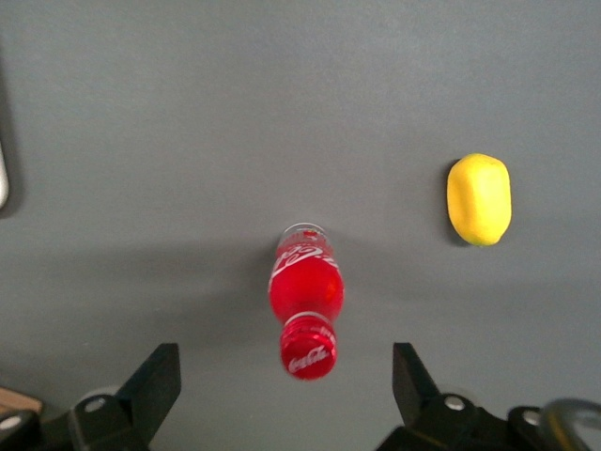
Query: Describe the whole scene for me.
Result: A red Coca-Cola bottle and a yellow, lemon-like object sit on a plain grey surface. Two black gripper fingers reach in from the bottom corners, and small parts of a white object and a brown object show at the left edge.
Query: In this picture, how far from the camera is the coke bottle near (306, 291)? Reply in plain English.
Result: Relative to the camera, the coke bottle near (306, 291) sits at a depth of 196 millimeters.
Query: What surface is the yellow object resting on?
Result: It is resting on a plain grey surface.
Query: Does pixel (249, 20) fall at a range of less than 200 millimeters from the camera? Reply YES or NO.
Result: NO
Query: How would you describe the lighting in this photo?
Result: The lighting is fairly dim and soft, with gentle shadows around the objects.
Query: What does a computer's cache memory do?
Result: It keeps recently or often used data close to the processor so it can be reached faster.
